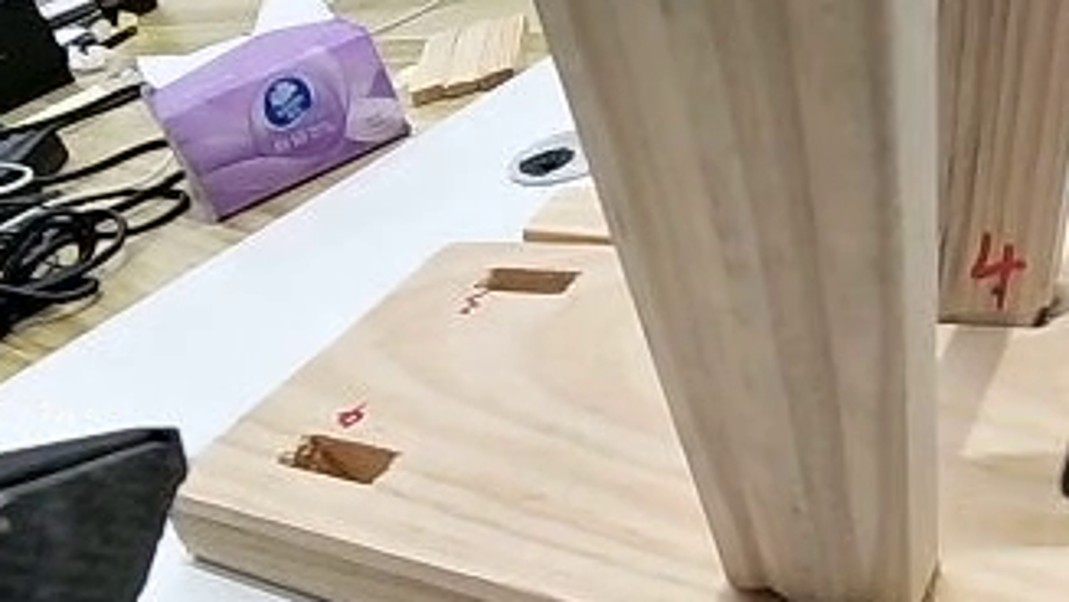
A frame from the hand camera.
### Suppose a toy car drives from the tissue pack at [299, 99] straight to the photo's right side. Does it have to cross the middle of the photo?
1. no
2. yes
2.

### Imagine wiping the image blank with a sideways stroke beginning at the right border. Does the tissue pack at [299, 99] vanish ahead of the centre point?
1. yes
2. no
2.

